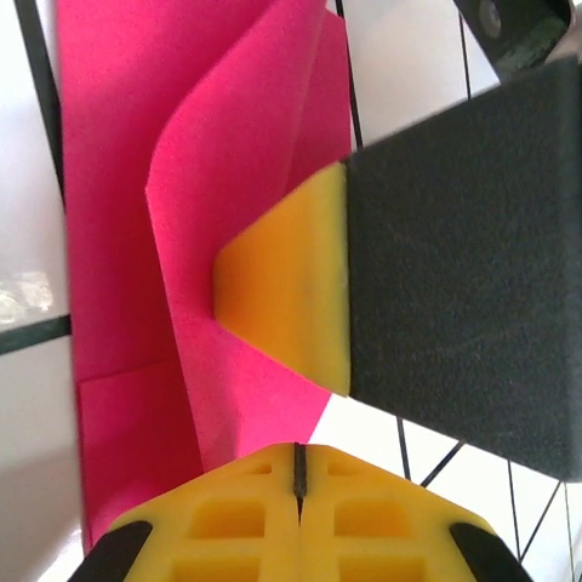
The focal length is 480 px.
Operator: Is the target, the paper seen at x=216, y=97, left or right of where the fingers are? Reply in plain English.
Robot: Left, no doubt.
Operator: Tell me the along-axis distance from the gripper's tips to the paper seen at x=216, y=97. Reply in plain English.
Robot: Approx. 5.2 cm.
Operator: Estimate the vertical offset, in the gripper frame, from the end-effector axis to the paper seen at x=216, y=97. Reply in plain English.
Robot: Shift 6.4 cm up.
